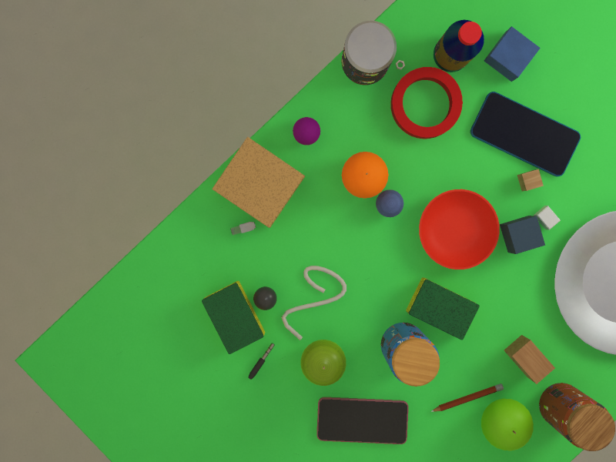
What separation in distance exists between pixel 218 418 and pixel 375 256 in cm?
35.6

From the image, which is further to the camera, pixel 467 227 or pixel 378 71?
pixel 467 227

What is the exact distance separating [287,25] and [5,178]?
90.3 cm

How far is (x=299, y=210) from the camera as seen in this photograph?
117.6cm

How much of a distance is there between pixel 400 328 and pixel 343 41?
118.9 cm

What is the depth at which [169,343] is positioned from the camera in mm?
1181

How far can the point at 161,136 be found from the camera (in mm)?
2106

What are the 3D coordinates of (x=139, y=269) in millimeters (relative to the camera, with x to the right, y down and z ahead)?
(-265, 60, 1179)

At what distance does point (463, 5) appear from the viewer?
1168 millimetres

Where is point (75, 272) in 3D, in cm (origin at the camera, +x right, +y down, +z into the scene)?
(-65.5, 11.6, 211.6)

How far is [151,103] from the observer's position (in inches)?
82.84

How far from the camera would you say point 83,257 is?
6.938 feet

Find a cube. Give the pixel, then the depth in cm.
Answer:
(522, 234), 113.0 cm

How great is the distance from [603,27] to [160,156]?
1.288 metres

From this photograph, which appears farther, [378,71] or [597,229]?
[597,229]

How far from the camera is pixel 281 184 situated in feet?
3.719

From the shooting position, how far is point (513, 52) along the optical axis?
1.131 meters
